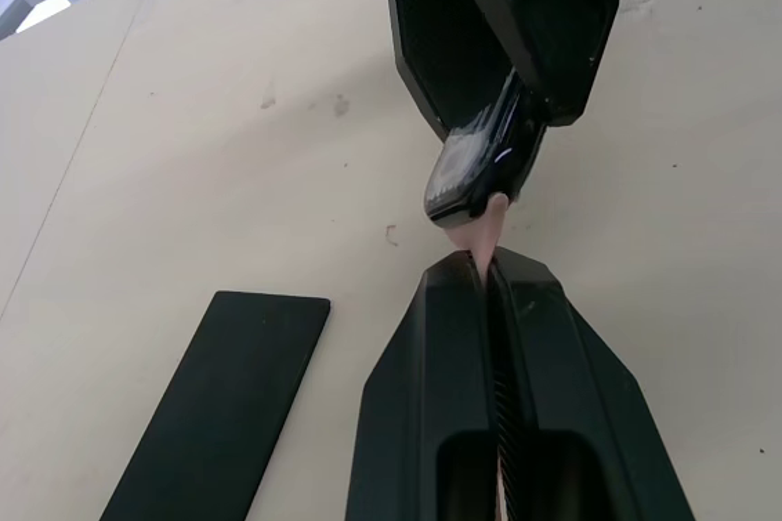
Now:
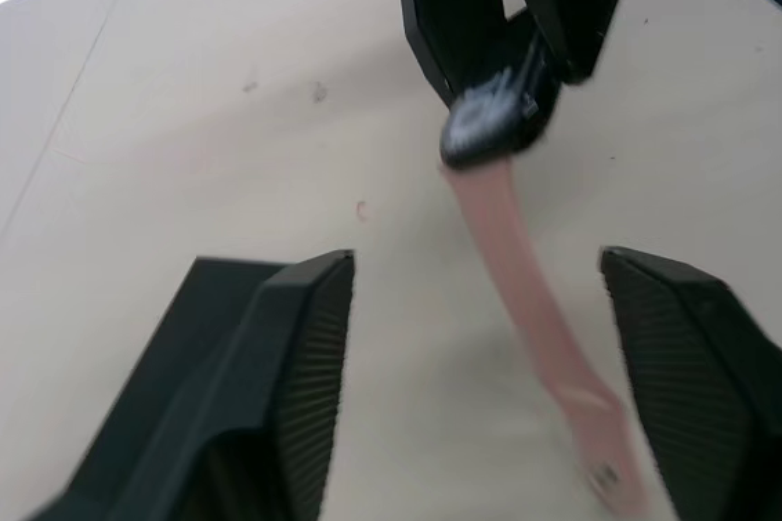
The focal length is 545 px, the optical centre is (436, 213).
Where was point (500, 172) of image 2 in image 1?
moved
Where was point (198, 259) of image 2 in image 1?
[218, 293]
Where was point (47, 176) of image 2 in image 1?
[66, 206]
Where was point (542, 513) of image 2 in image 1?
out of view
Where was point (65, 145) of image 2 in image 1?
[84, 173]
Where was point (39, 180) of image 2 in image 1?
[58, 210]
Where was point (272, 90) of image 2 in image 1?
[290, 106]
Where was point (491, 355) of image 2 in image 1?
hidden
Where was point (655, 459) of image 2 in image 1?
on the gripper
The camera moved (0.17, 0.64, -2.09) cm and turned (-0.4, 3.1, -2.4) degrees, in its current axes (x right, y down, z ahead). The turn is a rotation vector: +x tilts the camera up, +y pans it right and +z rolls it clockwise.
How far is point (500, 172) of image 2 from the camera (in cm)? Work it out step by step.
Same point in image 1: it moved, so can't triangulate
Estimated depth ≈ 11.4 cm
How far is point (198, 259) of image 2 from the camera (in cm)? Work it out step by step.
Same point in image 1: (218, 293)
Lens distortion: small
Corrected for the turn = (218, 293) rotated by (0.4, -3.1, 2.4) degrees = (180, 281)
Disparity in y = 281 - 259 = 22 px
Pixels from centre = 281 - 213 = 68 px
Depth = (focal length × move down - pixels from centre × move ahead) / disparity = (545 × 0.64 - 68 × (-2.09)) / 22 = (348.8 - (-142.12)) / 22 = 490.92 / 22 = 22.3 cm
